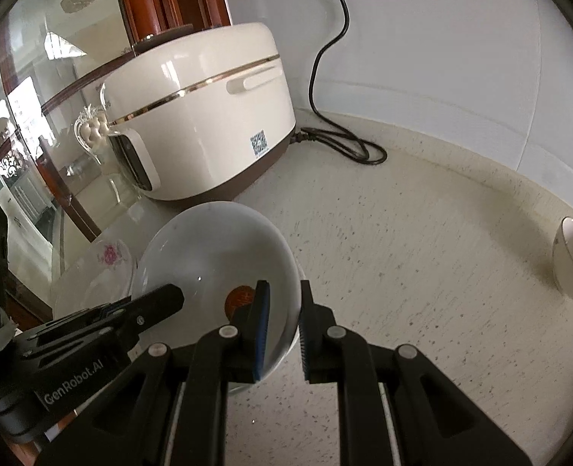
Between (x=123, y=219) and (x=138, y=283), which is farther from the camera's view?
(x=123, y=219)

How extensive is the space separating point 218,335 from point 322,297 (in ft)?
0.407

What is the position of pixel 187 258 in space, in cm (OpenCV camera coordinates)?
(-6.9, 1.8, 15.2)

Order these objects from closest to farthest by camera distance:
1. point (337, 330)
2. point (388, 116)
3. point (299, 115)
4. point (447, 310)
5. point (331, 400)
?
point (337, 330)
point (331, 400)
point (447, 310)
point (388, 116)
point (299, 115)

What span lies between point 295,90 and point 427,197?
280 millimetres

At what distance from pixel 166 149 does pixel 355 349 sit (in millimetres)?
237

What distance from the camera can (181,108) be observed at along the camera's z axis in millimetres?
179

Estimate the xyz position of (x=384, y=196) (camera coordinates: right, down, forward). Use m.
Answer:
(0.114, -0.042, 0.252)

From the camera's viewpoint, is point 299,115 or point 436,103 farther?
point 299,115

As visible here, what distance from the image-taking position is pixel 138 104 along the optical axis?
0.535 feet

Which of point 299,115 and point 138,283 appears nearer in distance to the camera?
point 138,283

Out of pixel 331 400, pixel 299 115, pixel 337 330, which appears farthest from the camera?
pixel 299 115

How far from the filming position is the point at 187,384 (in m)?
0.052

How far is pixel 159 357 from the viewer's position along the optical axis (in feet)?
0.205

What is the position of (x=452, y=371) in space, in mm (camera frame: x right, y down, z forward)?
(127, 105, 121)

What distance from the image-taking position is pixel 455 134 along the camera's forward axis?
8.69 inches

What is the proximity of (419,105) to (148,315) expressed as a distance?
35.4 cm

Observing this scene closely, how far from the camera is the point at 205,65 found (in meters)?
0.162

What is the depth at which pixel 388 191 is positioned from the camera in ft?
0.843

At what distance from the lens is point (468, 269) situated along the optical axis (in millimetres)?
172

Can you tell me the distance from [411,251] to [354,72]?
25.3 cm

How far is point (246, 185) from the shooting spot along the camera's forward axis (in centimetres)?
28.9

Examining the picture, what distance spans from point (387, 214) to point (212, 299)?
0.190 m
